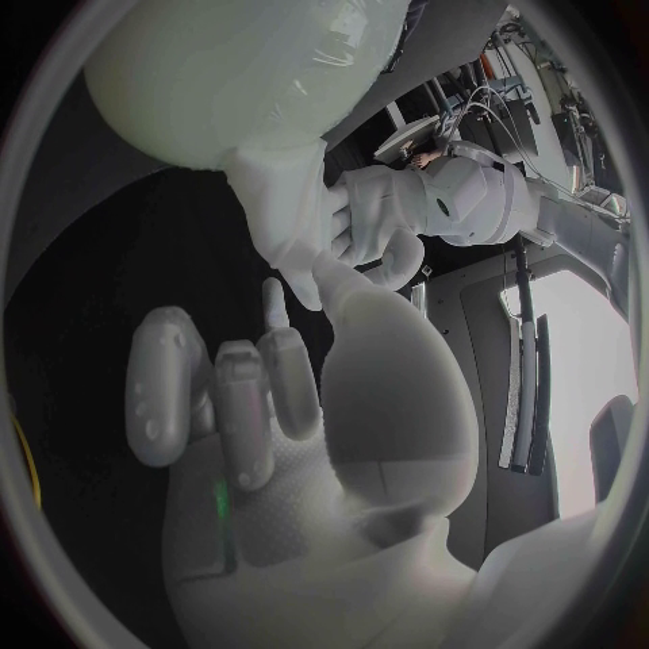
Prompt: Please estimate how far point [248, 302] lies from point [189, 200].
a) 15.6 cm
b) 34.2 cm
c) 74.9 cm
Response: b) 34.2 cm

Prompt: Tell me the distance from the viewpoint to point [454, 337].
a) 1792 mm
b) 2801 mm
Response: a) 1792 mm

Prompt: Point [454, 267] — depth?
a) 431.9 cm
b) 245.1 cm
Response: b) 245.1 cm

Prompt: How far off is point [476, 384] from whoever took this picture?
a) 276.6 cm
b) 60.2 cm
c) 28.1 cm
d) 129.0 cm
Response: d) 129.0 cm

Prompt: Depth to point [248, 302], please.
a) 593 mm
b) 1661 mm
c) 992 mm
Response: a) 593 mm

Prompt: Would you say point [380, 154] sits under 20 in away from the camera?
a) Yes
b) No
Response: b) No

